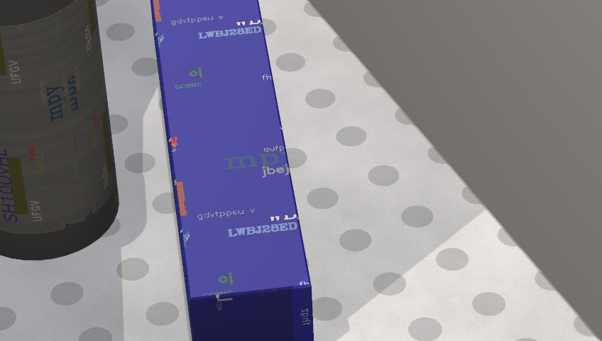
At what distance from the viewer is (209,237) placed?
2.860 ft

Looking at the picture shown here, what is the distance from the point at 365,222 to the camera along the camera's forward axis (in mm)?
933

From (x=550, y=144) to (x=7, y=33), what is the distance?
2.179 feet

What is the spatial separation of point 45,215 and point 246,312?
0.340 ft

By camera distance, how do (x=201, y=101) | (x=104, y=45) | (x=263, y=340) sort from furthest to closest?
(x=104, y=45) > (x=201, y=101) > (x=263, y=340)

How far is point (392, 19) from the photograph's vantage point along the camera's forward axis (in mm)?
1620

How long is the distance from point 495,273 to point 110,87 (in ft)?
0.675

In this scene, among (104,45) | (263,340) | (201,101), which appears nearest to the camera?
(263,340)

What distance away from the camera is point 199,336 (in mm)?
861

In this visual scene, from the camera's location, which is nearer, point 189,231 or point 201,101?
point 189,231

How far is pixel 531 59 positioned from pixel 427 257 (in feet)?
1.757

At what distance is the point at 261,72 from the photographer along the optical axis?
3.103ft

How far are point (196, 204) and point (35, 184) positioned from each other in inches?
2.59

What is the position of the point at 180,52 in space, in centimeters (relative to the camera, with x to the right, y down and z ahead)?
(-5.1, -5.0, 95.8)

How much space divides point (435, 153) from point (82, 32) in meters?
0.179

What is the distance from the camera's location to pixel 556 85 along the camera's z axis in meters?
1.412

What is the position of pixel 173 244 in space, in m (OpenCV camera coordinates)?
(-0.053, 0.030, 0.927)

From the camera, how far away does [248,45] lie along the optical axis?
96.0 cm

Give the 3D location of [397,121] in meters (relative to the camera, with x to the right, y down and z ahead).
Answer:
(0.042, -0.021, 0.980)

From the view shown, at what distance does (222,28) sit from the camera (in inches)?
38.15

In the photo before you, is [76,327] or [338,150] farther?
[338,150]

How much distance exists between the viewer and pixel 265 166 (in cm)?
90.1
